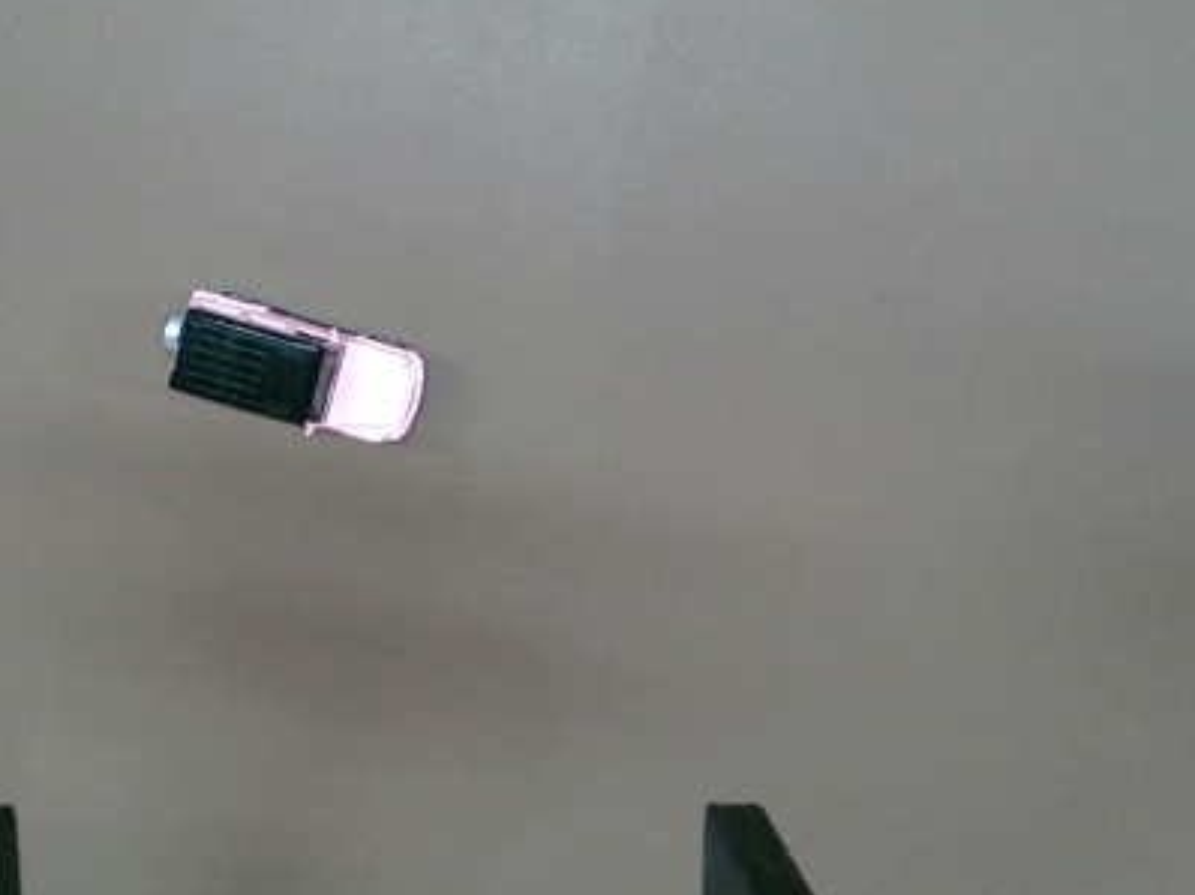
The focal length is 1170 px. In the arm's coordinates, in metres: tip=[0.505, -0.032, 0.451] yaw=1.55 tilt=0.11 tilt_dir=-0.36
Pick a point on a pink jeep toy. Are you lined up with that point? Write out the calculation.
Pink jeep toy: at (301, 370)
Spot straight below the gripper: (451, 337)
Offset right in the picture ≈ -0.072 m
Offset up in the picture ≈ -0.008 m
Picture right, in the arm's axes = (cos(yaw), sin(yaw)) = (cos(1.55), sin(1.55)) = (0.021, 1.000)
Picture up, in the arm's axes = (-sin(yaw), cos(yaw)) = (-1.000, 0.021)
Move = offset right × picture right + offset up × picture up = -0.072 × (0.021, 1.000) + (-0.008) × (-1.000, 0.021) = (0.006, -0.072) m
Goal = tip + move = (0.505, -0.032) + (0.006, -0.072) = (0.511, -0.104) m
Length of the move = √(0.006² + (-0.072)²) = 0.072 m
Lined up (within 0.02 m)? 0.072 ≥ 0.02, so no
